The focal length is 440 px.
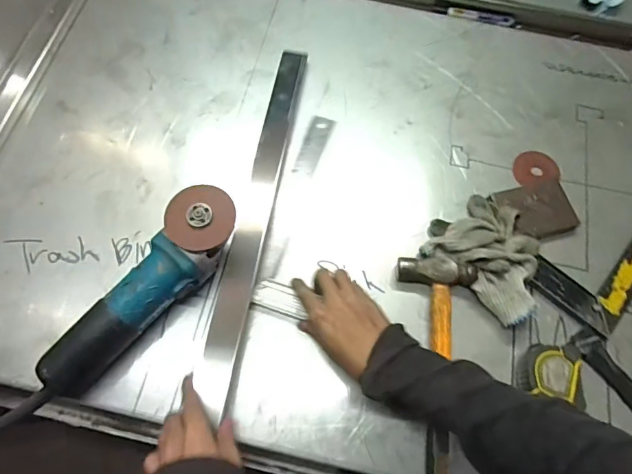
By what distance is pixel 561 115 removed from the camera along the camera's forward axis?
0.682 m

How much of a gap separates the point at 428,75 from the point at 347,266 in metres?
0.348

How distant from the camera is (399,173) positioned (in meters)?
0.647

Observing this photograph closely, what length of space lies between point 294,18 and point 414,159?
31.8 cm

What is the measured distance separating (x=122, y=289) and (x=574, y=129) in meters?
0.671

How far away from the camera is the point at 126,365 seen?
0.523 meters

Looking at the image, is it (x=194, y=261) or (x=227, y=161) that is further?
(x=227, y=161)

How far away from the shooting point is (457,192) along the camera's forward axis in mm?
627

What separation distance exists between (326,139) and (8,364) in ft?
1.647

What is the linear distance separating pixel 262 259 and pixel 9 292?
31.5 centimetres

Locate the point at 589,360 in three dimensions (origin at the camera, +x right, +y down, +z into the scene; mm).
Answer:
(330, 150, 535)

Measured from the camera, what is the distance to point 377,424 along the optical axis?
0.509 meters

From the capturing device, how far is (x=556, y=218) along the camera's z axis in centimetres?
59.8

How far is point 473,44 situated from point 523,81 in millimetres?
100

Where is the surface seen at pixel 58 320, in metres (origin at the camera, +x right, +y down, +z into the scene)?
(-0.316, 0.102, 0.543)

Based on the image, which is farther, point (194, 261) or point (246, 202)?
point (246, 202)

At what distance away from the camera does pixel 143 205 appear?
598 millimetres

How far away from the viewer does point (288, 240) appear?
0.598 meters

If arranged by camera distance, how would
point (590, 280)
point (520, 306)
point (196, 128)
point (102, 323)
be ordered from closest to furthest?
point (102, 323)
point (520, 306)
point (590, 280)
point (196, 128)

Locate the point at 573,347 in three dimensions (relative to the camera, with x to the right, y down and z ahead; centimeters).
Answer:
(30.3, 13.0, 52.0)

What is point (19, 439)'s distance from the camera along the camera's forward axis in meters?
1.161

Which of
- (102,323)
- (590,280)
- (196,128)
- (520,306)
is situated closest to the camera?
(102,323)

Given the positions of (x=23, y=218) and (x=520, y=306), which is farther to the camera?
(x=23, y=218)
